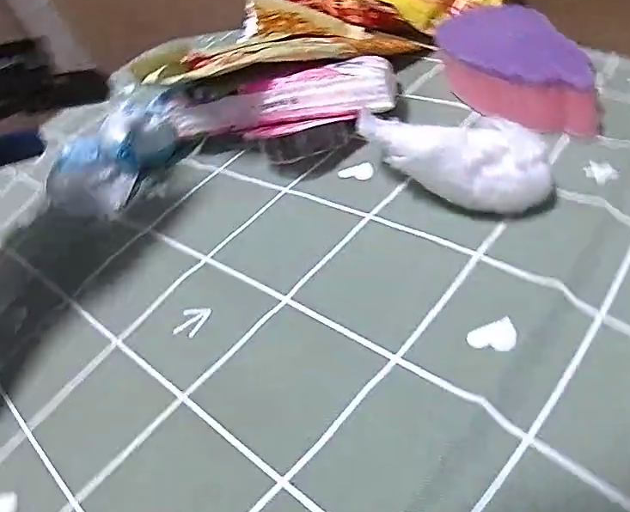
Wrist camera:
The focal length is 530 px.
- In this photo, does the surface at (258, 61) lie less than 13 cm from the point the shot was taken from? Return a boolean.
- False
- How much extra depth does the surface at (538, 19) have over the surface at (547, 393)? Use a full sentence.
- The depth of the surface at (538, 19) minus the depth of the surface at (547, 393) comes out to 11 cm.
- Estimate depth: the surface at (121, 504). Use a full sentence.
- The camera's distance to the surface at (121, 504) comes out to 13 cm.
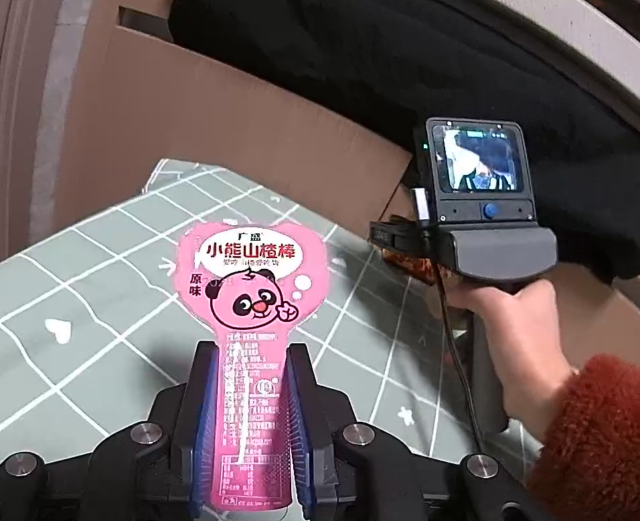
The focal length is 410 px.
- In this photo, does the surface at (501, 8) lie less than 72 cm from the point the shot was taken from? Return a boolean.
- True
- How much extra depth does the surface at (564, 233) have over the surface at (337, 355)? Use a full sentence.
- The depth of the surface at (564, 233) minus the depth of the surface at (337, 355) comes out to 11 cm.
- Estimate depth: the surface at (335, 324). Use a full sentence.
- The camera's distance to the surface at (335, 324) comes out to 30 cm.
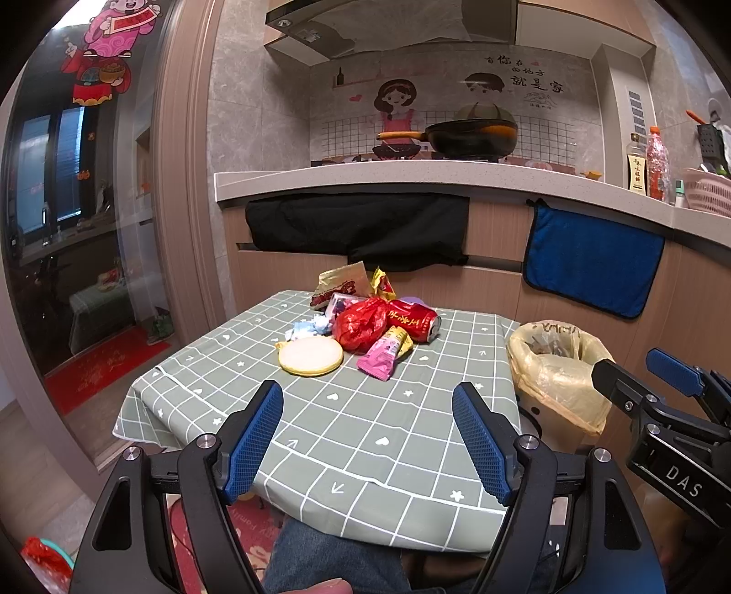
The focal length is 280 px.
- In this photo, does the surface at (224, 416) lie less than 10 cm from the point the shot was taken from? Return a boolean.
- False
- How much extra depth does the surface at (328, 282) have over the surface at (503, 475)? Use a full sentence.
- The depth of the surface at (328, 282) minus the depth of the surface at (503, 475) comes out to 43 cm.
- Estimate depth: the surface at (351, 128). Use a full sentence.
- The camera's distance to the surface at (351, 128) comes out to 111 cm.
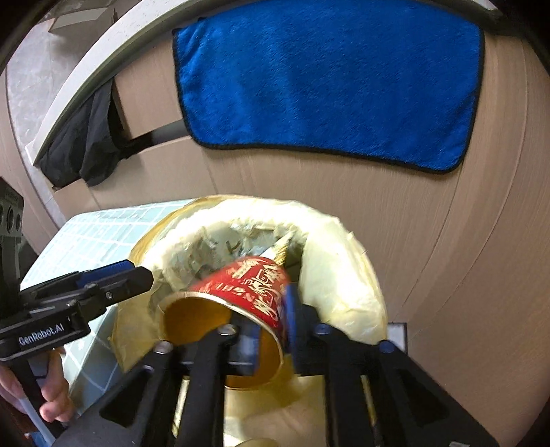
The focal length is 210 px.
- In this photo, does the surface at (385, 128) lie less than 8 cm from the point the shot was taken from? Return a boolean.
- False
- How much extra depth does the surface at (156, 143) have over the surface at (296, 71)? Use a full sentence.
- The depth of the surface at (156, 143) minus the depth of the surface at (296, 71) comes out to 11 cm.
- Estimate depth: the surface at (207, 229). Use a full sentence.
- The camera's distance to the surface at (207, 229) comes out to 24 cm.
